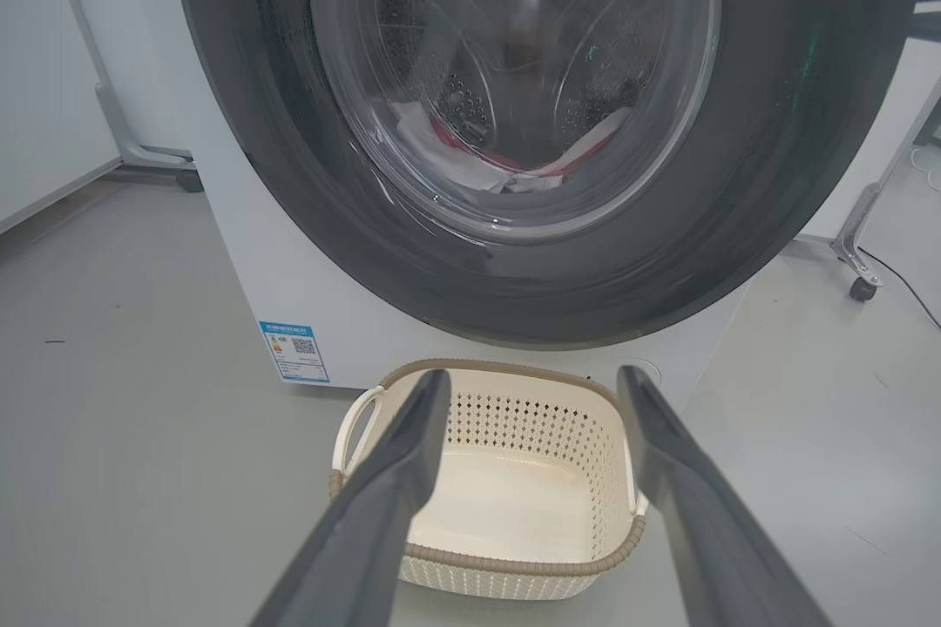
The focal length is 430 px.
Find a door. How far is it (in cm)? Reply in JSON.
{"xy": [318, 235], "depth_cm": 36.3}
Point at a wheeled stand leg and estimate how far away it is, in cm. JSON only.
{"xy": [863, 282], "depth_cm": 91.6}
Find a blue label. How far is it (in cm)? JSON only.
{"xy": [293, 351], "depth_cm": 50.8}
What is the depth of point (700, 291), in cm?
31.5
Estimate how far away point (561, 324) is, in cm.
34.3
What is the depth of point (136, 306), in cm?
65.9
